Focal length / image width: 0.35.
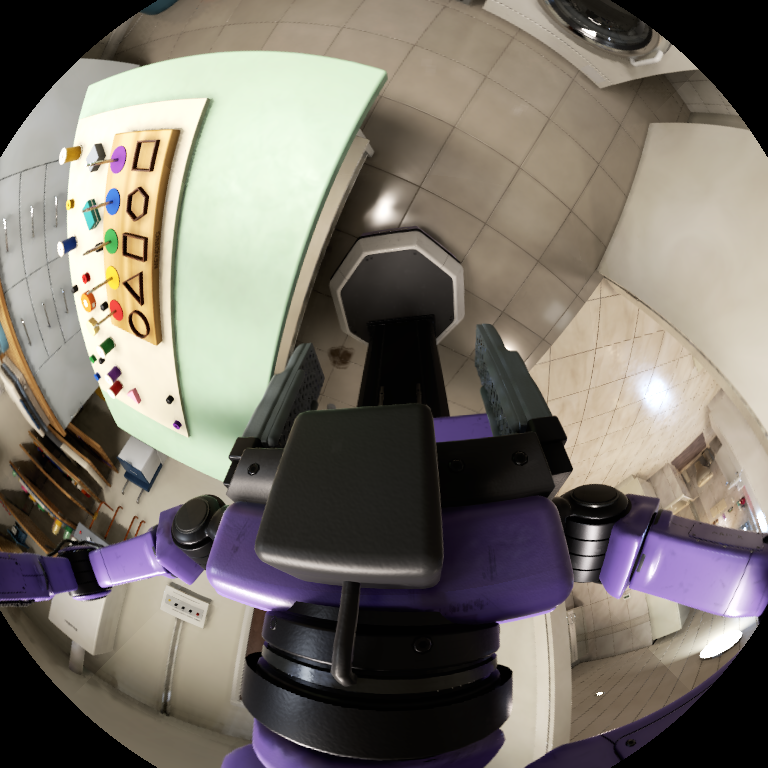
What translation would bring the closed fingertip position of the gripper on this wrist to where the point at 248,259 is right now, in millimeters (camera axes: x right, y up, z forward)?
(-192, 152, 152)

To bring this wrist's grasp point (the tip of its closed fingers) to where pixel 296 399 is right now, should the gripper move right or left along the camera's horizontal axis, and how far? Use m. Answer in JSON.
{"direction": "left", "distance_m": 0.050}

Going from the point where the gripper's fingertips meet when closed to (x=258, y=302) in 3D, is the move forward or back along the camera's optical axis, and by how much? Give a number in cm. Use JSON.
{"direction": "forward", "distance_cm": 19.5}

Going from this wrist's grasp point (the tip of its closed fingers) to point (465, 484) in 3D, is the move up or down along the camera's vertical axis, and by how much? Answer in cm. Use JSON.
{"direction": "down", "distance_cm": 4.4}

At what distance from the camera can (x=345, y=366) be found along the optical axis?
1.421 m

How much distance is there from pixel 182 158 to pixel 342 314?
77.7 centimetres

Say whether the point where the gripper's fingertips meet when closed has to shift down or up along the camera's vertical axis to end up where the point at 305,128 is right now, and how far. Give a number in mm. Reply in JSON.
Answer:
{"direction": "up", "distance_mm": 274}

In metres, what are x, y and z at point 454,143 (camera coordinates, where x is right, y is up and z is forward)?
(0.267, 0.910, 0.703)

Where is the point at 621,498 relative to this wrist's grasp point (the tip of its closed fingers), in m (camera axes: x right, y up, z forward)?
(0.248, -0.142, 0.032)

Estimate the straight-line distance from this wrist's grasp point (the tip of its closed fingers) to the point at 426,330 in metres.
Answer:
0.746

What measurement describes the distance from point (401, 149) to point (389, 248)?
1.480ft

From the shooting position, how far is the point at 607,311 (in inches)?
42.05

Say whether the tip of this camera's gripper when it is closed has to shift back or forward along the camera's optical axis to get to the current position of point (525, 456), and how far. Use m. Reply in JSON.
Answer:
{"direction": "back", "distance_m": 0.093}

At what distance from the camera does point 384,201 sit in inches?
34.86

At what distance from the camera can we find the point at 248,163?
0.222 metres

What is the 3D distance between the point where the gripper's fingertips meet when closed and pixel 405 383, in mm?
526

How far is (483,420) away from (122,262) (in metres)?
0.607

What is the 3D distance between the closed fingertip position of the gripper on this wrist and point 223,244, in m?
0.319

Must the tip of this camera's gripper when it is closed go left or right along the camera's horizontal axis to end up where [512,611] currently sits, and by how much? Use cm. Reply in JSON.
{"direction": "right", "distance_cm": 2.0}

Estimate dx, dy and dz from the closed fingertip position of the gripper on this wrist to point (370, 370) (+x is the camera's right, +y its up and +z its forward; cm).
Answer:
(-4.4, 1.9, 59.2)
